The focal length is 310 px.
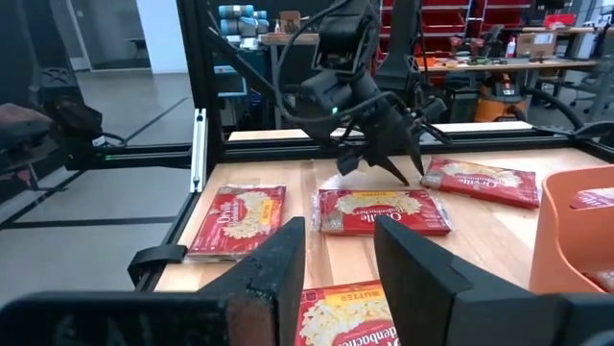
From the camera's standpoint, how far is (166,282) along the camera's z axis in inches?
12.56

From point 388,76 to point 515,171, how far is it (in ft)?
0.847

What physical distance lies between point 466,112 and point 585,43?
4.418 feet

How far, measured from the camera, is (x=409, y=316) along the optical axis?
7.7 cm

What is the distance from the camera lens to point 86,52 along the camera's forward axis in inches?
179.99

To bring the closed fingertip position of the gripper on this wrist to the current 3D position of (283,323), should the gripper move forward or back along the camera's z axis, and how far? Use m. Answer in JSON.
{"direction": "back", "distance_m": 0.044}

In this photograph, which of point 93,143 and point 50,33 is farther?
point 93,143

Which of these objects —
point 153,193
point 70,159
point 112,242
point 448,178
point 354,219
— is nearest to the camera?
point 354,219

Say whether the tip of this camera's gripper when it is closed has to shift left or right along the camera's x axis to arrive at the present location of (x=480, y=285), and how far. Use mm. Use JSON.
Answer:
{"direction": "right", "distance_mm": 22}

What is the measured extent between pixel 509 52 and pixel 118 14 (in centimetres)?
512.8

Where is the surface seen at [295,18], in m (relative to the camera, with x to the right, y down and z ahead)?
(-0.133, -1.451, 2.908)

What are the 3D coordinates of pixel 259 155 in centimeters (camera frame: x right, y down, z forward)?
(-9.3, -3.5, 58.5)

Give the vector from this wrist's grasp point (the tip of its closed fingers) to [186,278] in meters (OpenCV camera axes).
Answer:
(-0.138, 0.090, 0.213)

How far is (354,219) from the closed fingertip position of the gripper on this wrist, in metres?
0.287

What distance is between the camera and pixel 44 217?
1879 mm

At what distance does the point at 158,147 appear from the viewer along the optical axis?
0.606 m

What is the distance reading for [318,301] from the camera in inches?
10.89

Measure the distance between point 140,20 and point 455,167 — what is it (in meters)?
5.475

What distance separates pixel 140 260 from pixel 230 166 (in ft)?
0.842

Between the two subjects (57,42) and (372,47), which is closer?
(372,47)

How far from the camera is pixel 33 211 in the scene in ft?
6.368

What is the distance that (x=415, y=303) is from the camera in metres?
0.073

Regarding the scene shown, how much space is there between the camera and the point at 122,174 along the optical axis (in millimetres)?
2395

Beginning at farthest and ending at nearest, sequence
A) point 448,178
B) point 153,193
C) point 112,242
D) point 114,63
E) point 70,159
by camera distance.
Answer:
point 114,63 → point 153,193 → point 112,242 → point 70,159 → point 448,178

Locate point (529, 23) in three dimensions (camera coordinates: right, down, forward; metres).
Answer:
(2.490, -1.700, 3.494)

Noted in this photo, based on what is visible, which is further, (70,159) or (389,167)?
(70,159)

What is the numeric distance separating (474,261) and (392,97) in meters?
0.237
